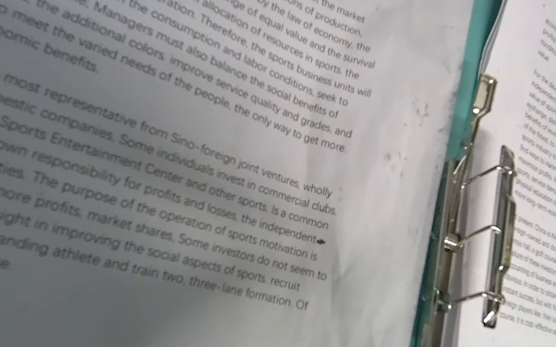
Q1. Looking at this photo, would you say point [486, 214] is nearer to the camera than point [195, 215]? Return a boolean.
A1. false

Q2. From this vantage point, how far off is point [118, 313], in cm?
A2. around 11.7 cm

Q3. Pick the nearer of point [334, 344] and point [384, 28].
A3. point [334, 344]

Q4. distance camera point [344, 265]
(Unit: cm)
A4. around 14.1 cm

